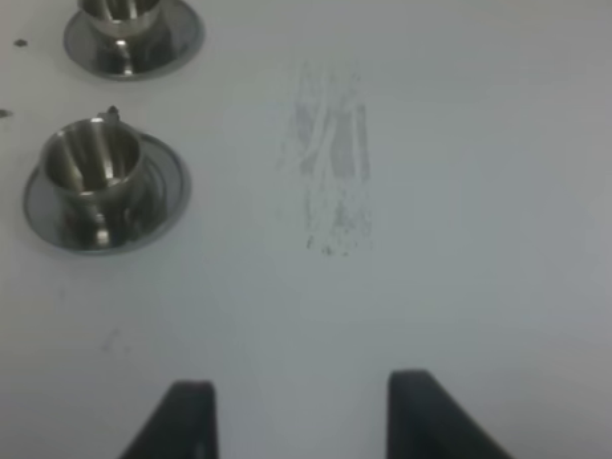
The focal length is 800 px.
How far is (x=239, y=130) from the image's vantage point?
505 millimetres

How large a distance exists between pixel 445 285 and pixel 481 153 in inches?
4.07

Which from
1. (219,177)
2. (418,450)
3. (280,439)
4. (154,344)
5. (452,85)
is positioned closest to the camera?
(418,450)

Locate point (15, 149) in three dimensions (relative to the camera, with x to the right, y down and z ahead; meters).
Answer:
(-0.182, -0.050, 0.493)

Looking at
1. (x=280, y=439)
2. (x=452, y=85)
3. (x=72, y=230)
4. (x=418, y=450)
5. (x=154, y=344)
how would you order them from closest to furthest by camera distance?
1. (x=418, y=450)
2. (x=280, y=439)
3. (x=154, y=344)
4. (x=72, y=230)
5. (x=452, y=85)

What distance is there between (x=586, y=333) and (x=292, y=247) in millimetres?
157

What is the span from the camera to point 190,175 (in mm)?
480

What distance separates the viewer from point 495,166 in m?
0.49

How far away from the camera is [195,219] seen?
45.9 centimetres

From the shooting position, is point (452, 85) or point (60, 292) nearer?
point (60, 292)

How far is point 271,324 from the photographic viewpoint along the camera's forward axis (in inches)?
16.38

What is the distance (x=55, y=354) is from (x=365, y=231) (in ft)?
0.59

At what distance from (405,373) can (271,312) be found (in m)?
0.08

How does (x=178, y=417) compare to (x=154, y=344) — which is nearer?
(x=178, y=417)

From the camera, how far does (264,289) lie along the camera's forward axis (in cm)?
42.9

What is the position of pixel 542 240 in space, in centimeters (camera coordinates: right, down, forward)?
(13.0, 0.6, 45.2)

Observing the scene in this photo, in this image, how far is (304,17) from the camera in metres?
0.58

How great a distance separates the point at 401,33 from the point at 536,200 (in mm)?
167

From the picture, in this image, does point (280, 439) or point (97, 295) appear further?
point (97, 295)

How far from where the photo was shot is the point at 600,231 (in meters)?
0.46

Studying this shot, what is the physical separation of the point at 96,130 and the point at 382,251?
17.6cm

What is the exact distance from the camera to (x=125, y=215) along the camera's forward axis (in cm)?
44.1

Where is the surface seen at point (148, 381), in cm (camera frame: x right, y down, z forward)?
(-7.8, 7.5, 39.5)
